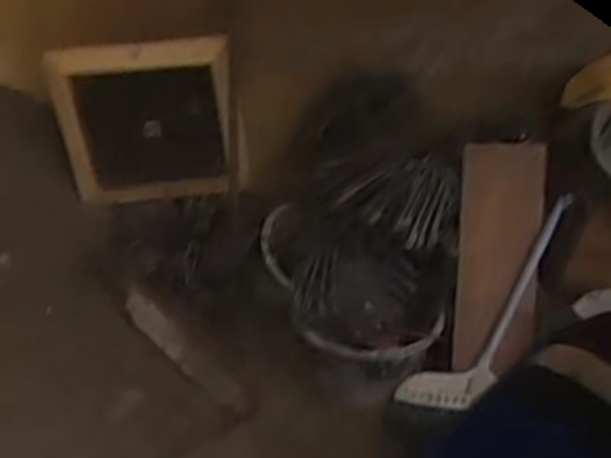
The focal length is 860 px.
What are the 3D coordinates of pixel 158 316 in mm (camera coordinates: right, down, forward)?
(-305, 182, 1778)

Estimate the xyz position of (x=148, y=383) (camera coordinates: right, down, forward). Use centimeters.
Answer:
(-31.6, 31.2, 172.4)

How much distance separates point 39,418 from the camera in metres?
1.669

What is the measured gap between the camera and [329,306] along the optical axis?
1687mm

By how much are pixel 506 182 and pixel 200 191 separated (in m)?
0.674

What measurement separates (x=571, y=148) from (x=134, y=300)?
91.8 centimetres

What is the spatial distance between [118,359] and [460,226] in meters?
0.734

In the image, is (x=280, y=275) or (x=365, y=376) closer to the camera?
(x=365, y=376)

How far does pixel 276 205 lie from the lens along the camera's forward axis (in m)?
1.888

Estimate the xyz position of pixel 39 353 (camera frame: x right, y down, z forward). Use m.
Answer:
(-0.545, 0.257, 1.748)

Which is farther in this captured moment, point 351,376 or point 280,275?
point 280,275

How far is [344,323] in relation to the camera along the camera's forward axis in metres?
1.686

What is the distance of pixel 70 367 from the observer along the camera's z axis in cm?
172.2

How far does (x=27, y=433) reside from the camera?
165.5 cm

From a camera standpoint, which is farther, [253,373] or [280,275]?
[280,275]

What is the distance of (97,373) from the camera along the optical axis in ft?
5.629

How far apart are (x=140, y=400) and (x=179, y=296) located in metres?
0.231

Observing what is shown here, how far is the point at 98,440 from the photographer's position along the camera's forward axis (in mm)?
1671

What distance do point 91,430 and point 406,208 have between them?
75.2 centimetres

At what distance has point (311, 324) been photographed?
1672mm

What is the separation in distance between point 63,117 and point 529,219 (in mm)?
926
